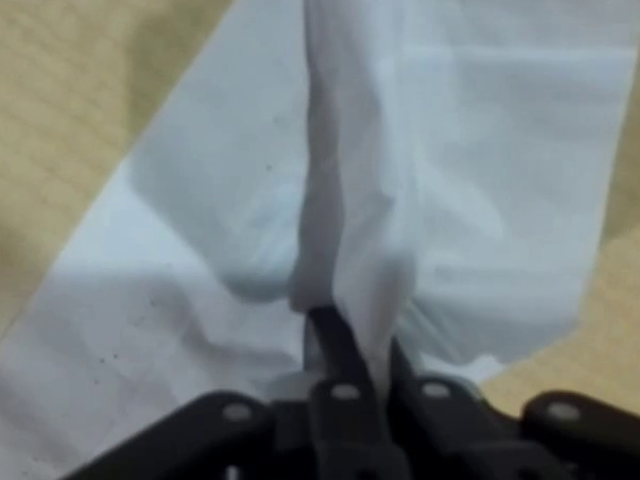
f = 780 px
Depth of the spot at (478, 73) from the viewer? No need to be exact.
Answer:
6 in
depth from camera for the spot at (344, 233)
No need to be exact.
Answer:
6 in
What's the z-distance of the spot at (363, 321) from the camera? No need to be exact.
Answer:
6 in
Give me the depth of the spot at (369, 353). No need to be exact.
Answer:
6 in
What's the z-distance of the spot at (235, 355) from the camera? No need to be exact.
Answer:
7 in
